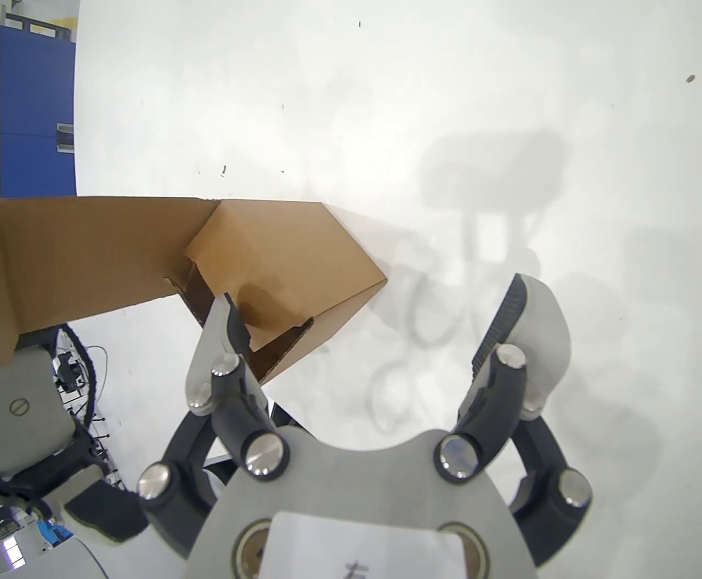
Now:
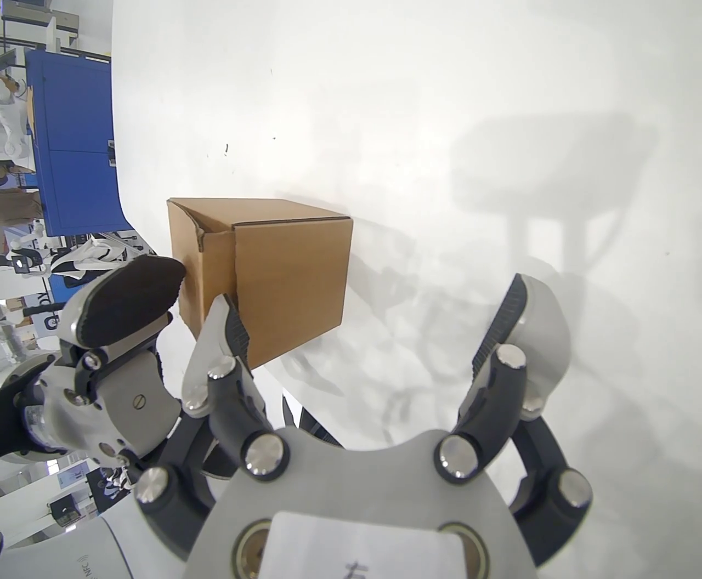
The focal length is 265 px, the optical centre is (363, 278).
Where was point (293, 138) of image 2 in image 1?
[301, 175]
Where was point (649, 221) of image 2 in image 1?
[610, 293]
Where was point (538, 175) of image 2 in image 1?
[529, 247]
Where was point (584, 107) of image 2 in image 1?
[570, 200]
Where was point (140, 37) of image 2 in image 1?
[114, 27]
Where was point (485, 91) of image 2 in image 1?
[491, 172]
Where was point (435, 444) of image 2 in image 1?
on the gripper
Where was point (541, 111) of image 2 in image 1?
[535, 197]
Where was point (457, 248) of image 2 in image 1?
[458, 296]
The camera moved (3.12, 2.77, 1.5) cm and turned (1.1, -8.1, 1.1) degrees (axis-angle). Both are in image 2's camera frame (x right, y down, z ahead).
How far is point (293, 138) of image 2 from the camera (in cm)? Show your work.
Same point in image 1: (301, 175)
Lens distortion: small
With the camera's turn undone = (301, 175) rotated by (-1.1, 8.1, -1.1) degrees = (338, 184)
Shift in y = 184 - 138 = 46 px
Pixels from centre = 184 - 278 = -94 px
Depth = (focal length * move down - pixels from centre * move ahead) / shift = (265 * 2.77 - (-94) * 1.5) / 46 = (734.05 - (-141)) / 46 = 875.05 / 46 = 19.0 cm
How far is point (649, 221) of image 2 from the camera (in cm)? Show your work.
Same point in image 1: (610, 293)
Lens distortion: too large to triangulate
Depth by eye: about 9.2 cm
